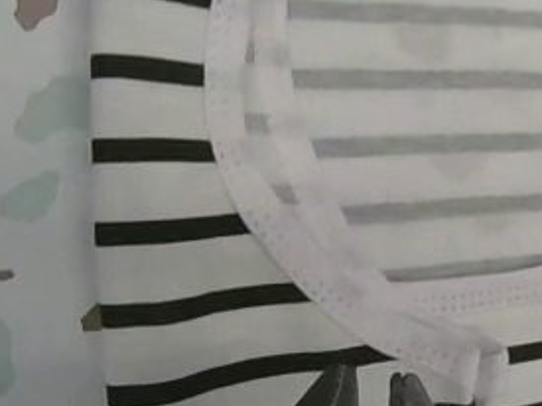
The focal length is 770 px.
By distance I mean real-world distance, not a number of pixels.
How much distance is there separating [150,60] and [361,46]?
2.20 inches

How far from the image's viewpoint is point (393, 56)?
8.47 inches

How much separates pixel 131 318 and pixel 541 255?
12.0 cm

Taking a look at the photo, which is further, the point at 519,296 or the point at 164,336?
the point at 519,296

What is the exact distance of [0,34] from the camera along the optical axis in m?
0.191

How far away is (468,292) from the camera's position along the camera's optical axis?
0.714ft

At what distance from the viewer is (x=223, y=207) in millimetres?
202

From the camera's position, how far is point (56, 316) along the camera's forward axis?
7.51 inches

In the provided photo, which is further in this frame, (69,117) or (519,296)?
(519,296)

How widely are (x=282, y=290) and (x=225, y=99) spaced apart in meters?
0.051

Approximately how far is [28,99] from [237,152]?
0.162ft

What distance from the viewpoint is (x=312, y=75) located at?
0.686 ft

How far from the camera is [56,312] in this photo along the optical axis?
0.626ft

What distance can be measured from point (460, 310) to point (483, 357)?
0.016 meters

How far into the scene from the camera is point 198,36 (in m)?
0.202

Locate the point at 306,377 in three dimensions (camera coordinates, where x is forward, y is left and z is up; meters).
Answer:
(0.205, -0.010, -0.047)

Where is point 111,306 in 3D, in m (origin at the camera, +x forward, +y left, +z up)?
(0.194, 0.038, -0.025)

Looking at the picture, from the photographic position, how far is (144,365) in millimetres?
195

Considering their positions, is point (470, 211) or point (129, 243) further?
point (470, 211)

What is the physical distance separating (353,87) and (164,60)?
5.0 cm

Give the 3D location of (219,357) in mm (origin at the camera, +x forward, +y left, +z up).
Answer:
(200, 13, -40)
